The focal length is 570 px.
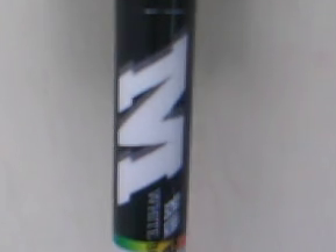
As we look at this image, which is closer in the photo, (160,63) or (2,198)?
(160,63)

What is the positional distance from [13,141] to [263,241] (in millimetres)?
78

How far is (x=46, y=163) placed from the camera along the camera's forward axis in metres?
0.17

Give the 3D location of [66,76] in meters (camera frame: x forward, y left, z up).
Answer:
(0.163, 0.029, 0.014)

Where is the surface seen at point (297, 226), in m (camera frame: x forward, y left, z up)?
(0.165, -0.037, -0.029)

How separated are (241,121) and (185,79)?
66 millimetres

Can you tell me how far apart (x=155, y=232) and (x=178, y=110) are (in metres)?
0.02

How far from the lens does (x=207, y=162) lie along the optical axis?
0.16 metres

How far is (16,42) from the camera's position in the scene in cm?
16.3

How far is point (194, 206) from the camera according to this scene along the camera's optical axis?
165 millimetres

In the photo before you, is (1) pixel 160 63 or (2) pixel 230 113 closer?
(1) pixel 160 63

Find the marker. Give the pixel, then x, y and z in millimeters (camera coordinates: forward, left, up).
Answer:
[151,121], at (97, 3, 1)

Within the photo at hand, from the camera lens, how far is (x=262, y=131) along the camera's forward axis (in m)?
0.16

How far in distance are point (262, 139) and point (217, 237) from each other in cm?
3.1

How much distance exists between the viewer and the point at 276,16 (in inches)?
6.28

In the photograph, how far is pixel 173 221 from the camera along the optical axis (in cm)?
10.3

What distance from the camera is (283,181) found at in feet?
0.54
